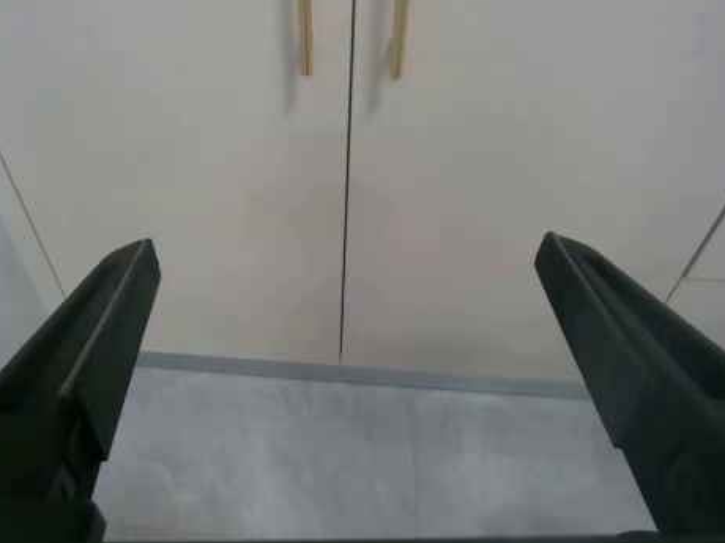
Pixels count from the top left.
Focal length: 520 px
- Which one is deeper in the image, the floor at (331, 460) or the double doors at (345, 161)?
- the floor
- What's the z-distance of pixel (175, 416) from the camera?
- about 807 mm
- distance from camera to pixel (199, 391)?
- about 845 mm
- Looking at this photo, what's the depth of pixel (544, 449)?
- about 821 mm
- Say the depth of pixel (664, 120).
- about 521 mm
- How far off is pixel (21, 114) from whoever took this picture?
- about 516 mm
